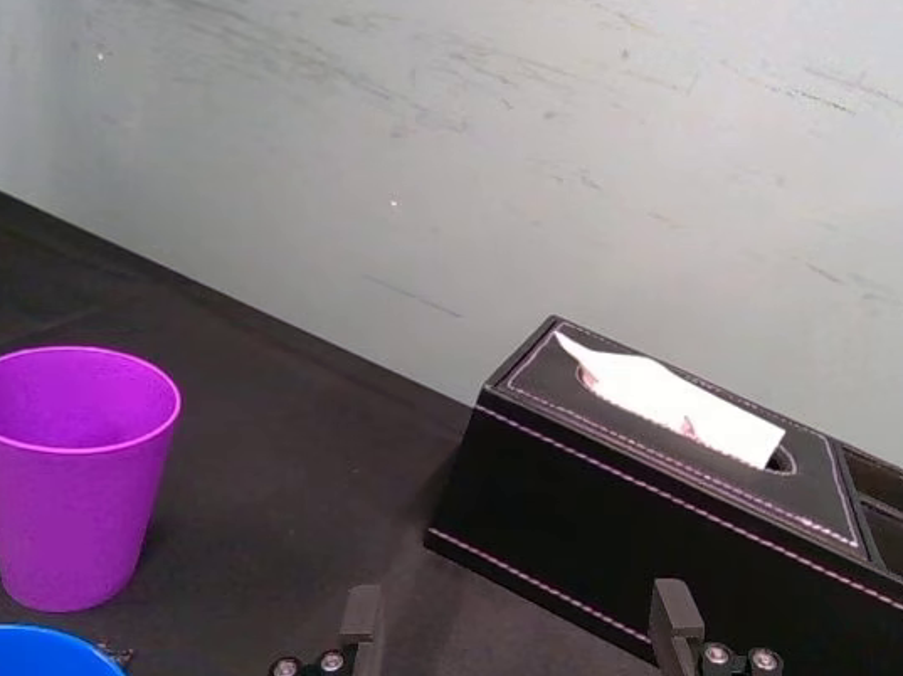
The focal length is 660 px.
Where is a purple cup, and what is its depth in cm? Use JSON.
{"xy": [68, 422], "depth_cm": 25.2}
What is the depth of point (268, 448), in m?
0.358
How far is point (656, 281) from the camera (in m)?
0.645
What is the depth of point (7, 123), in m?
0.838
